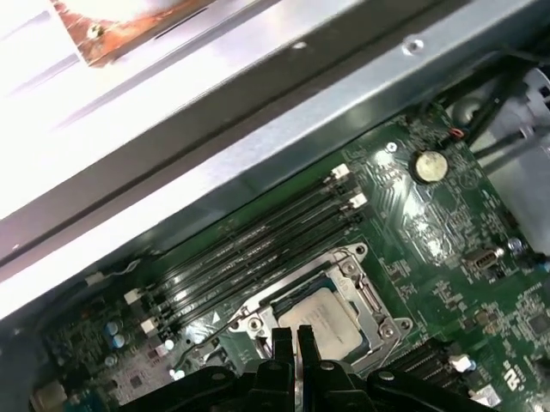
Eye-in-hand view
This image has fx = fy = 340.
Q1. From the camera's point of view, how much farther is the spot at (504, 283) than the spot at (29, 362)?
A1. 1.8in

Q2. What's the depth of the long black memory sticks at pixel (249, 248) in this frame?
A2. 8.6in

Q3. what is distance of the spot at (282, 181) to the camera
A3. 8.6in

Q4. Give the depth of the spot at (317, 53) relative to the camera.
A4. 2.8in

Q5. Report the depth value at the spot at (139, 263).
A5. 8.7in

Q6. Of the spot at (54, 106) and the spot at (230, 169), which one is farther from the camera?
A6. the spot at (54, 106)

